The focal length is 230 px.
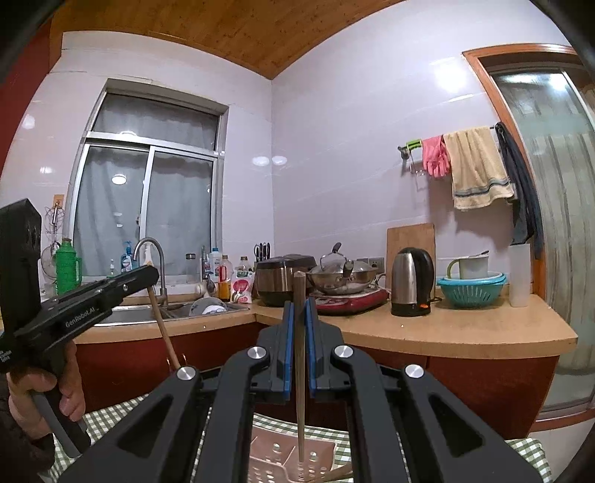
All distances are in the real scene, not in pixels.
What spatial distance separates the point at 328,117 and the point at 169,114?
1297mm

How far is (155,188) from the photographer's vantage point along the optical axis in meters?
1.365

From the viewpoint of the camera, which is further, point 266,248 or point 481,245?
point 266,248

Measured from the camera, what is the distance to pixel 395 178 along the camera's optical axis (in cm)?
108.8

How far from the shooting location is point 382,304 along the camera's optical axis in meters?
0.935

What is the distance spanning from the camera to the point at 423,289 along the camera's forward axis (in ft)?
2.156

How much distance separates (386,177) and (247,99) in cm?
149.2

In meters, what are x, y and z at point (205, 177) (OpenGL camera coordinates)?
(-0.753, 0.593, -1.659)

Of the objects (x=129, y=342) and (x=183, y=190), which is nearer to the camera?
(x=129, y=342)

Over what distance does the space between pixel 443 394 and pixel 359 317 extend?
0.763 m

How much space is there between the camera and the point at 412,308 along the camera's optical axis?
67.6 centimetres

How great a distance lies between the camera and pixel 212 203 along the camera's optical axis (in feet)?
5.299

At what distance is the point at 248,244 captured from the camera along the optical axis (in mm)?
1652

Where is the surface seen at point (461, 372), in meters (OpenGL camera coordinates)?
(0.387, -0.288, -0.384)

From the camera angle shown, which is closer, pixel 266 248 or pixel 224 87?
pixel 266 248

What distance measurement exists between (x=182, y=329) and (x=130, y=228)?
0.950 m

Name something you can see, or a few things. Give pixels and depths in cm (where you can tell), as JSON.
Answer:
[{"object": "pink perforated basket", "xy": [283, 463]}, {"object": "tan counter", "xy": [446, 331], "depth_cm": 48.1}]

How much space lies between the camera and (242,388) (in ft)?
0.200
